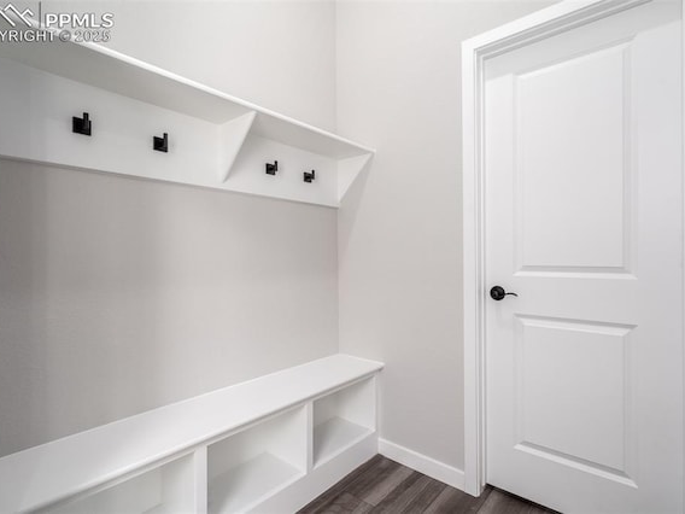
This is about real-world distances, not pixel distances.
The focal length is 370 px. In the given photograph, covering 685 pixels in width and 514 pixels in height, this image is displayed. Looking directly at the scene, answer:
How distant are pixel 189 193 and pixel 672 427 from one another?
1.94m

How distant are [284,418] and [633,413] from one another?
52.7 inches

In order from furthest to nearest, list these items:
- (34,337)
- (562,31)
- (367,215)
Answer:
(367,215) → (562,31) → (34,337)

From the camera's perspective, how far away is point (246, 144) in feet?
5.36

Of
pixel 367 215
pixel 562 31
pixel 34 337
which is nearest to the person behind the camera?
pixel 34 337

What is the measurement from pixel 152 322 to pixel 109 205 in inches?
17.5

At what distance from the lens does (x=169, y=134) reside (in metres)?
1.39

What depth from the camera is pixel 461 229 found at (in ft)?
5.33

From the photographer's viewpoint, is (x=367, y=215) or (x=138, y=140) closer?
(x=138, y=140)

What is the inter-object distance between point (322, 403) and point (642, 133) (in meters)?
1.84

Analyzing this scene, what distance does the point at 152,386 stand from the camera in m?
1.37

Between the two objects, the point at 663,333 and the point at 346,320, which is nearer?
the point at 663,333

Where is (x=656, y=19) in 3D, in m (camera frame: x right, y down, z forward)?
(1.07, -0.80, 1.22)

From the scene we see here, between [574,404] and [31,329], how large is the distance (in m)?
1.90

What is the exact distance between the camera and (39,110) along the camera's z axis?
3.62ft

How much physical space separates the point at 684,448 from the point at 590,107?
122cm

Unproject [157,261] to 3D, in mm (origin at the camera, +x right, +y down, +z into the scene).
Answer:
(-697, 16, 1391)

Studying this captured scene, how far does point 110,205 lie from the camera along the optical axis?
1279 millimetres

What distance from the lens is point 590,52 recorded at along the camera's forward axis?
1355 millimetres

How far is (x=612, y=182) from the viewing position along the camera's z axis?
1.31m

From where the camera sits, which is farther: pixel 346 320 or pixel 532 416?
pixel 346 320

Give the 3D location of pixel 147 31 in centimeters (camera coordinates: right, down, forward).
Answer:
(-71, -83, 136)

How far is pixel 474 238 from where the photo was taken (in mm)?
1571
